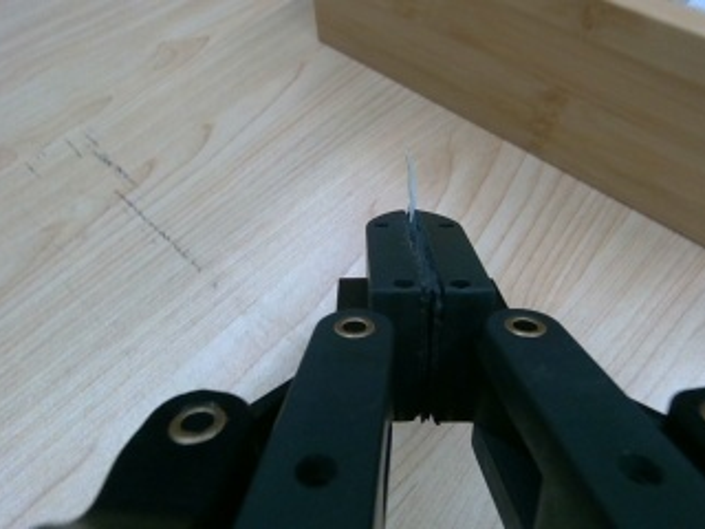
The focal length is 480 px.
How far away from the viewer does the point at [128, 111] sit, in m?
0.250 m
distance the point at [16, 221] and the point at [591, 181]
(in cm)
25.0 cm
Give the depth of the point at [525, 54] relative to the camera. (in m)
0.185 m
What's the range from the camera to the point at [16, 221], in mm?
214 mm
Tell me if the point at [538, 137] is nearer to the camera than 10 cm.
No
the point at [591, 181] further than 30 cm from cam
No
